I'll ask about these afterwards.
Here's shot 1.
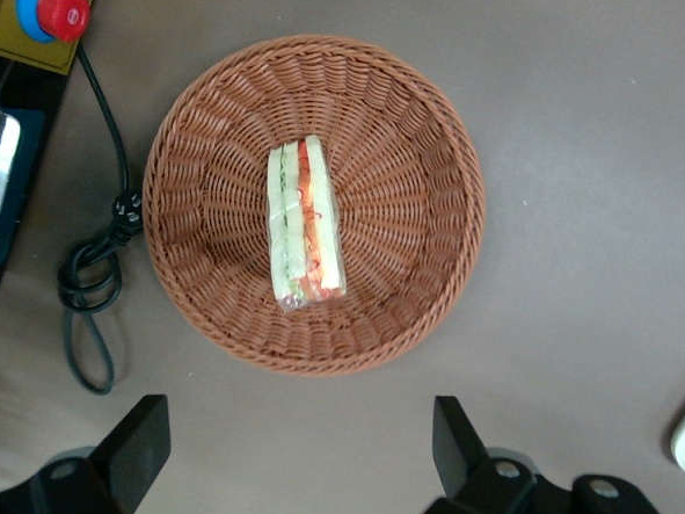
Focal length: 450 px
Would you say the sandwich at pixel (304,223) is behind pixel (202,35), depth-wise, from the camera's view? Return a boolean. False
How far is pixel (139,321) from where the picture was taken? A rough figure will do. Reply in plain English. The depth is 0.47 m.
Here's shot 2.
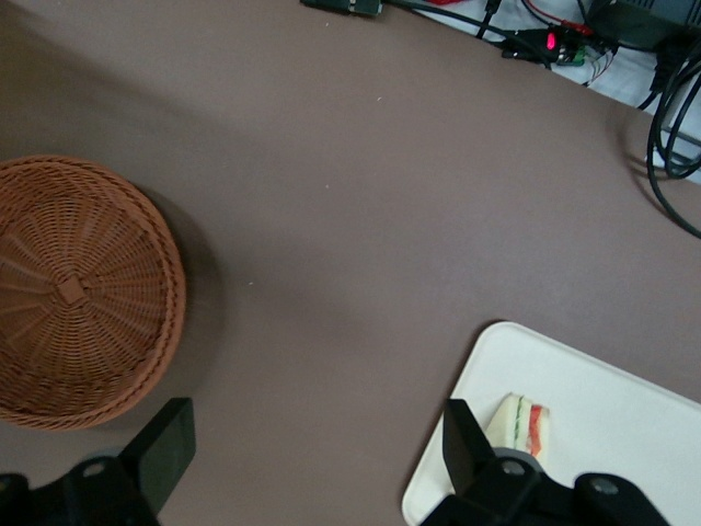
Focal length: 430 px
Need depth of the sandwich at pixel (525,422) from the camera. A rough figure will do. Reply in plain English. Around 0.47 m.
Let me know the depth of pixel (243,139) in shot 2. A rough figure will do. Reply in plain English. It's 0.49 m away.
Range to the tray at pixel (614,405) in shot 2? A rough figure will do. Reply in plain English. The tray at pixel (614,405) in shot 2 sits about 0.48 m away.
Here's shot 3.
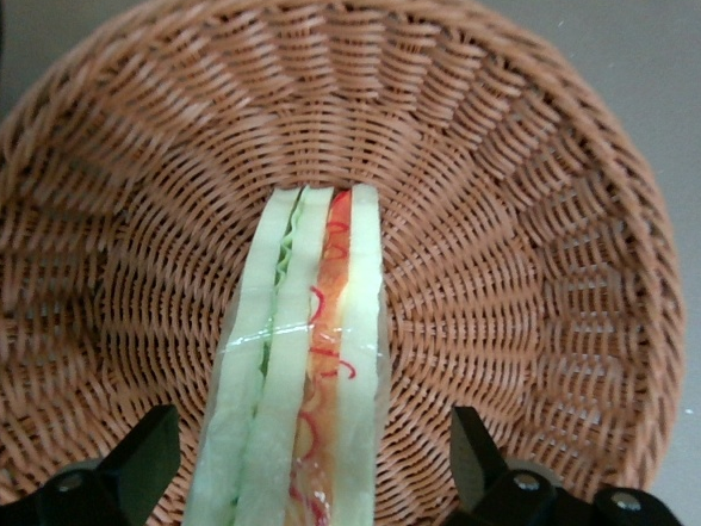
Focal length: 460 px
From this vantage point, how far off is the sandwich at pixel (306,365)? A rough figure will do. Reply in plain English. 0.14 m or so.
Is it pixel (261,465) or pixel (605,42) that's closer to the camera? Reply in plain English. Pixel (261,465), I think.
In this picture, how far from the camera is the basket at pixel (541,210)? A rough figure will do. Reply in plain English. Somewhere near 0.21 m.
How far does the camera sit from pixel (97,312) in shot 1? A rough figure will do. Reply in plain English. Around 0.46 m.
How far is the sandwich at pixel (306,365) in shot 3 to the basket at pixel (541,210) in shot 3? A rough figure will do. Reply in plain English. Around 0.13 m.
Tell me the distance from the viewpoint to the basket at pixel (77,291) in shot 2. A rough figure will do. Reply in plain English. The camera is 0.49 m from the basket at pixel (77,291) in shot 2.
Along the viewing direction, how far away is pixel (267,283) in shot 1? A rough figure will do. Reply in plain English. About 0.44 m.
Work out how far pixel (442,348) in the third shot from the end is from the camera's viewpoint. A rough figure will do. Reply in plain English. Depth: 0.47 m.
